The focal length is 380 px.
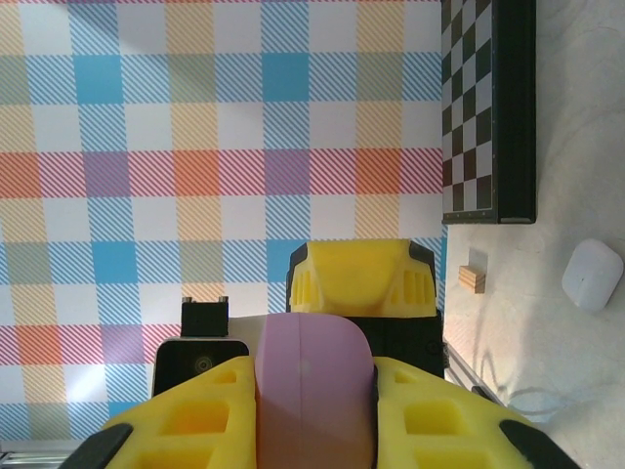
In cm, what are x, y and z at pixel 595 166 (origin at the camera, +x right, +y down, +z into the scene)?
(25.7, -6.2, 34.0)

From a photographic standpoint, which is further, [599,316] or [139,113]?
[139,113]

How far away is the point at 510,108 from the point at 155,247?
2.130 ft

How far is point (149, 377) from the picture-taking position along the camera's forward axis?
807 millimetres

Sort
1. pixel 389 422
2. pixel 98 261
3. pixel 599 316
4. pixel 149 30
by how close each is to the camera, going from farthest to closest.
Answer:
pixel 98 261 → pixel 149 30 → pixel 599 316 → pixel 389 422

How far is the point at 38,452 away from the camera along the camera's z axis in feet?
2.74

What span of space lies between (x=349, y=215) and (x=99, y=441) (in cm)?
71.0

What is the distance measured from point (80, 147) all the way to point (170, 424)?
815 mm

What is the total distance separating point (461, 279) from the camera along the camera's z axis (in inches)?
23.68

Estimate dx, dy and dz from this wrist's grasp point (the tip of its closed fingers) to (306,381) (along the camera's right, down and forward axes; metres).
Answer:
(-0.002, -0.007, -0.019)

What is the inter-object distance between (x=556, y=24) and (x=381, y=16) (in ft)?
1.25

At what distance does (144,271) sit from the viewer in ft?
2.53

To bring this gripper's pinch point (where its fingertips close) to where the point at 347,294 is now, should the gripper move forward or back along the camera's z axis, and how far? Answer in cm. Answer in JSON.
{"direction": "forward", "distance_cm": 1.8}

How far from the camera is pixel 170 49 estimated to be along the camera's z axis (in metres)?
0.71

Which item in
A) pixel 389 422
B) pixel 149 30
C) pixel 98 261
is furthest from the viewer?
pixel 98 261

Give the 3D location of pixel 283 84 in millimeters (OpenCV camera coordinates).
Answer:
(-45, -284, 717)

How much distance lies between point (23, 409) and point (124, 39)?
80.3 centimetres

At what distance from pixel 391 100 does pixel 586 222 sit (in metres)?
0.46

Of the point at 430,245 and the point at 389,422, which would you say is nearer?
the point at 389,422

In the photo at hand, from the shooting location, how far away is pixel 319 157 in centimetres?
73.8

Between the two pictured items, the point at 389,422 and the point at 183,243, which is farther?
the point at 183,243

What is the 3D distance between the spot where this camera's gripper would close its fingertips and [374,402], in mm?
23

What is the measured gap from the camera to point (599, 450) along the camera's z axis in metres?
0.34

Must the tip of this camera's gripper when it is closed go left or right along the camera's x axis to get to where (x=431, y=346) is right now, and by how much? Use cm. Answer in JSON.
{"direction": "right", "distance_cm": 5.4}

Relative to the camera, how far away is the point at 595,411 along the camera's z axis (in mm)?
344

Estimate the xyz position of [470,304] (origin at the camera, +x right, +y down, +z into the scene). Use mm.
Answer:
(257, 108, 605)

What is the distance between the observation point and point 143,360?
0.80m
